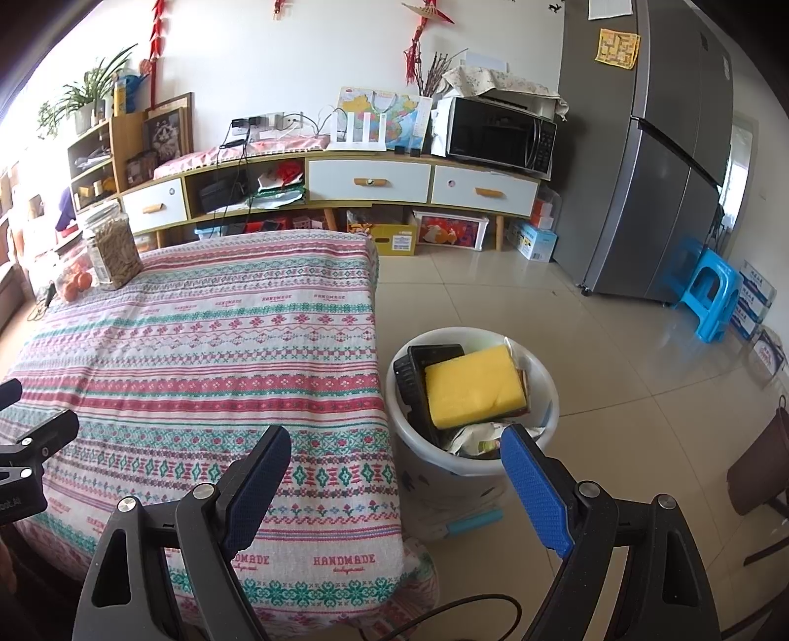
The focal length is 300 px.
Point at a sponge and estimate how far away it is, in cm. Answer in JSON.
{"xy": [481, 386], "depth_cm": 26.5}
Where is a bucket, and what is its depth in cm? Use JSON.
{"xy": [450, 495], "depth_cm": 32.2}
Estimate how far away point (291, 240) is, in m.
0.505
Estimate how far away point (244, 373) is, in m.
0.275
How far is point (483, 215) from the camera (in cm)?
123.2
